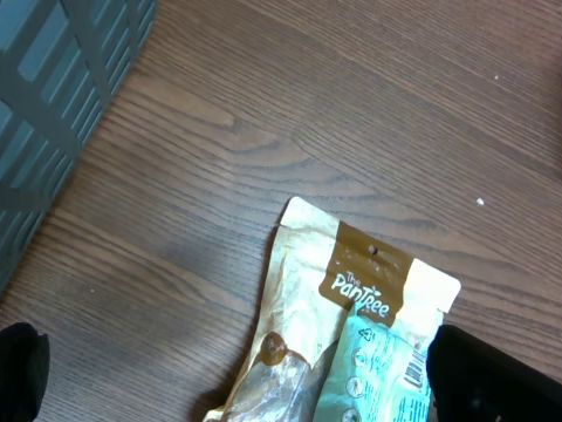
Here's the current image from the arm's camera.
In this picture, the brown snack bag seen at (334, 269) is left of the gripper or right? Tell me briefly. The brown snack bag? right.
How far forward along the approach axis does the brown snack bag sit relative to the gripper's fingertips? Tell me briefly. About 16.3cm, forward only.
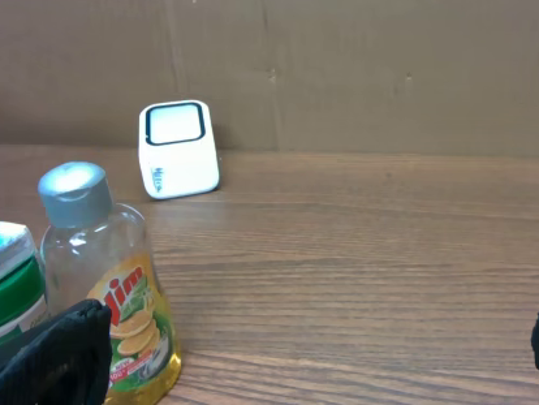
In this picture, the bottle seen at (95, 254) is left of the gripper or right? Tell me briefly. The bottle seen at (95, 254)? left.
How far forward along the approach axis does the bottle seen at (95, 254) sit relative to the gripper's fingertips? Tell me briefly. About 11.4cm, forward only.
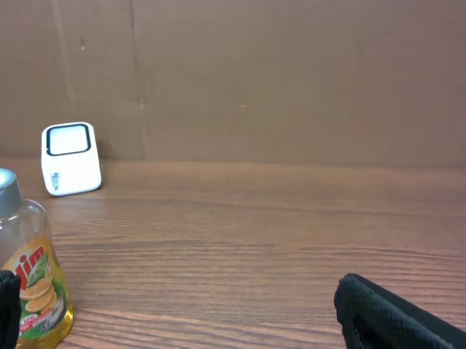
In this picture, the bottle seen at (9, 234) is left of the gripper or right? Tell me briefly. The bottle? left.
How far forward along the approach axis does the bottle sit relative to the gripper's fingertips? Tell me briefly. About 11.5cm, forward only.
